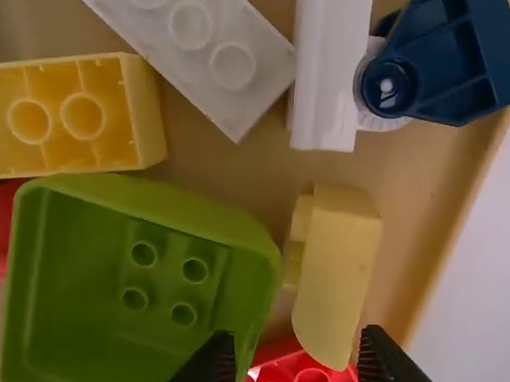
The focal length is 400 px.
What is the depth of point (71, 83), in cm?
11.1
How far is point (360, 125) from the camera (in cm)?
10.4
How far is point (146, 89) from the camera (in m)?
0.117
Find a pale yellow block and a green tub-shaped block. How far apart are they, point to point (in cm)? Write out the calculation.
Pale yellow block: at (338, 262), depth ~ 10.9 cm
Green tub-shaped block: at (115, 294), depth ~ 12.9 cm
Offset in the image plane ~ 7.1 cm
Depth offset = 12.9 - 10.9 = 2.0 cm
Straight-line distance = sqrt(offset in the image plane**2 + depth offset**2) = sqrt(7.1**2 + 2.0**2) = 7.4 cm
